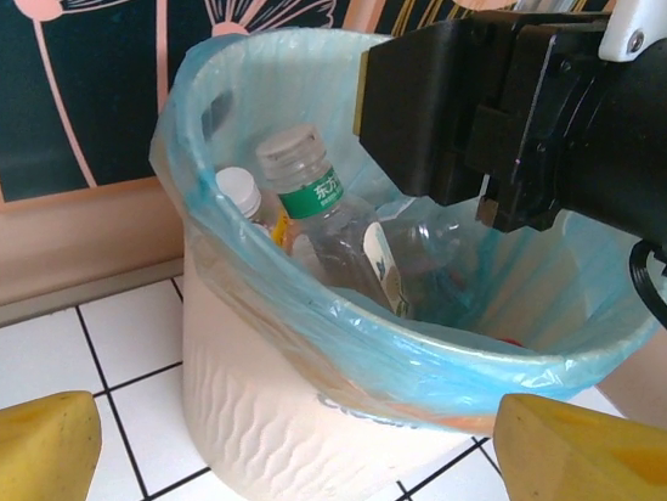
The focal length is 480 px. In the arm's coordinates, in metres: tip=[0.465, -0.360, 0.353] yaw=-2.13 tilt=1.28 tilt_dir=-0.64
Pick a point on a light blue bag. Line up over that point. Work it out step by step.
Light blue bag: at (270, 313)
Spot straight below the gripper: below the picture
Error right in the picture ~ 0.006 m
Error up in the picture ~ 0.073 m
Picture right, in the arm's axes = (cos(yaw), sin(yaw)) = (cos(-2.13), sin(-2.13)) = (-0.531, -0.848)
Picture up, in the arm's axes = (-sin(yaw), cos(yaw)) = (0.848, -0.531)
Move = error right * picture right + error up * picture up = 0.006 * (-0.531, -0.848) + 0.073 * (0.848, -0.531) = (0.059, -0.044) m
New position = tip + move = (0.465, -0.360) + (0.059, -0.044) = (0.524, -0.404) m
Distance to move = sqrt(0.059**2 + (-0.044)**2) = 0.074 m
Lined up to begin with (within 0.02 m)? 0.074 >= 0.02, so no
